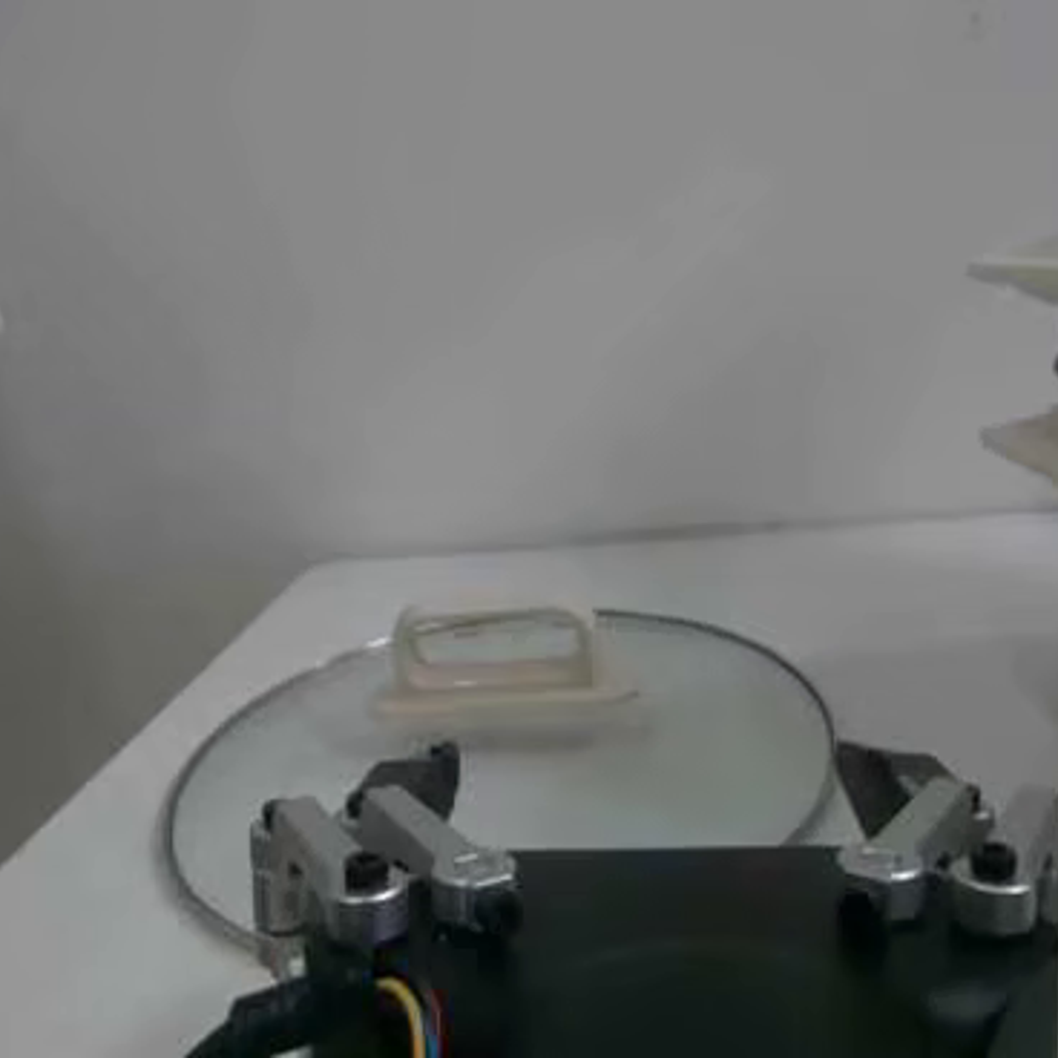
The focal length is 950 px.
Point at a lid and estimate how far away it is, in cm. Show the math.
Pixel: (685, 763)
Endpoints: (166, 805), (814, 690)
Apparent span = √((814 - 166)² + (805 - 690)²) = 658 px
Physical span ≈ 29.3 cm
Distance from the camera = focal length × physical span / apparent span = 950 × 29.3 / 658 = 42.3 cm
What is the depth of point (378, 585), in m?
0.663
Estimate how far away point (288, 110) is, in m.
0.627
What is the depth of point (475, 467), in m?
0.699
